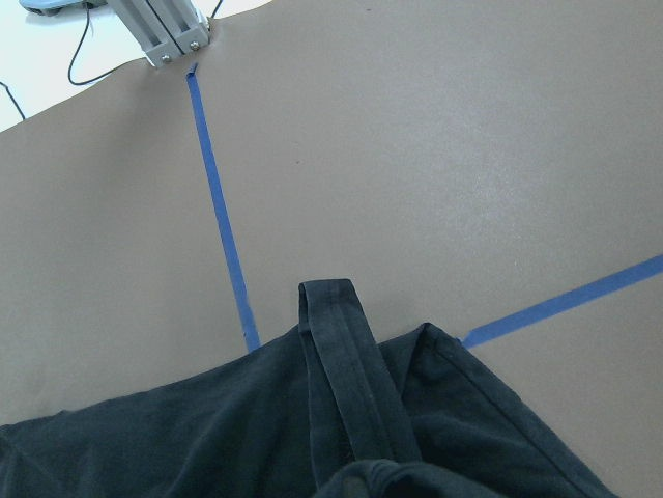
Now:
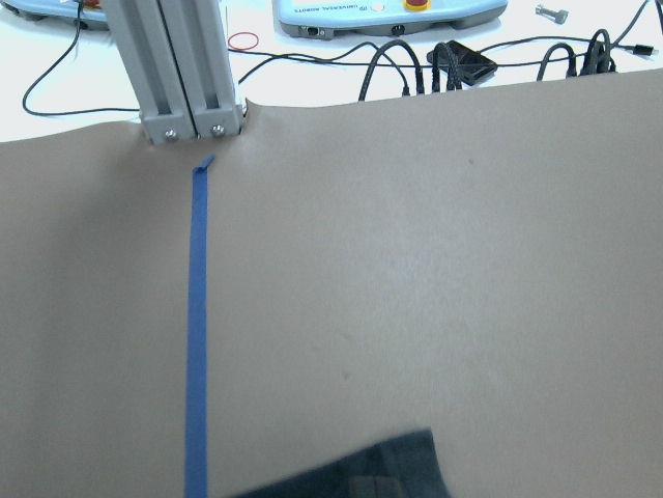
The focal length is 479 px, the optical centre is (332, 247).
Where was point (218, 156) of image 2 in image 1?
[199, 62]
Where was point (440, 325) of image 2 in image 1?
[352, 120]
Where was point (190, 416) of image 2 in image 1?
[216, 207]
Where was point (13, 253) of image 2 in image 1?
[98, 158]
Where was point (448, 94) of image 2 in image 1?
out of view
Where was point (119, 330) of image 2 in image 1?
[168, 178]
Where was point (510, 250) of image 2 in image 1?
[396, 61]
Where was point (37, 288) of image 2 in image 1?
[117, 172]
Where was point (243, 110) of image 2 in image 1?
[207, 25]
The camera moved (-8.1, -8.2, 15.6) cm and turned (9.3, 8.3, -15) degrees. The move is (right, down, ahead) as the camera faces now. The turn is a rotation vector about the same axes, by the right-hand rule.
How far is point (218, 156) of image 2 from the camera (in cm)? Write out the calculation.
Match in image 1: (199, 62)
Lens distortion: small
With the camera's turn undone = (199, 62) rotated by (-9.3, -8.3, 15) degrees = (174, 104)
Disparity in y = 104 - 156 = -52 px
Pixels from centre = 104 - 247 = -143 px
Depth = (focal length · move down - pixels from centre · move ahead) / disparity = (479 · (-8.2) - (-143) · 15.6) / (-52) = (-3927.8 - (-2230.8)) / (-52) = -1697 / (-52) = 32.6 cm
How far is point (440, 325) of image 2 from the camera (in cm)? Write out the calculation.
Match in image 1: (352, 120)
Lens distortion: small
With the camera's turn undone = (352, 120) rotated by (-9.3, -8.3, 15) degrees = (305, 200)
Disparity in x = 305 - 440 = -135 px
Pixels from centre = 305 - 332 = -27 px
Depth = (focal length · move right - pixels from centre · move ahead) / disparity = (479 · (-8.1) - (-27) · 15.6) / (-135) = (-3879.9 - (-421.2)) / (-135) = -3458.7 / (-135) = 25.6 cm
